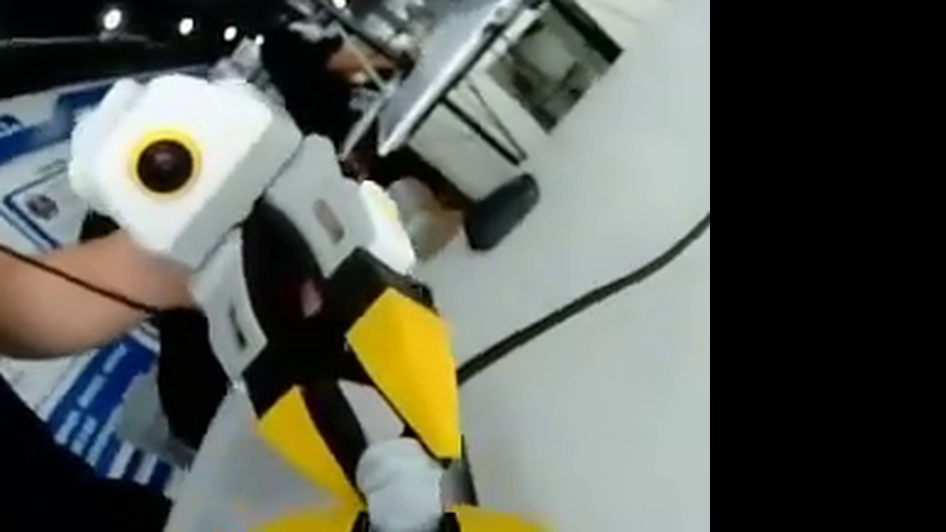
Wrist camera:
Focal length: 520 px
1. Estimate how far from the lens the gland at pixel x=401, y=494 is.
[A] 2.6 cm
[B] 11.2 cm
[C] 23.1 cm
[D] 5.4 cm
B
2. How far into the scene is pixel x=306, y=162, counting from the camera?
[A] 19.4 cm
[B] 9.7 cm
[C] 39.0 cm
A
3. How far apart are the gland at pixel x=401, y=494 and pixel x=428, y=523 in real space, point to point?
1.0 cm
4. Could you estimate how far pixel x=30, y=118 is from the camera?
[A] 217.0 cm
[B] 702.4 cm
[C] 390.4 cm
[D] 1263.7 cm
A
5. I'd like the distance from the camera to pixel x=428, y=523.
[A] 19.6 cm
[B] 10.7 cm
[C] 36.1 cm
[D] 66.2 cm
B
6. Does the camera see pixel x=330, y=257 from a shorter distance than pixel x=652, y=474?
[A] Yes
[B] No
A
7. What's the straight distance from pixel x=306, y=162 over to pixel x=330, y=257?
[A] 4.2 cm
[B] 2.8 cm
A
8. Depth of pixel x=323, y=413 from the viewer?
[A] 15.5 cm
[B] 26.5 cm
A
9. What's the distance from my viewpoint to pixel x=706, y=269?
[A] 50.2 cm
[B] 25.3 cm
B
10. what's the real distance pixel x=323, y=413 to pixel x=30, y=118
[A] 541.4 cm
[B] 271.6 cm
B
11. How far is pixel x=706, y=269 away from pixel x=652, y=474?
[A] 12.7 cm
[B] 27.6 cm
A
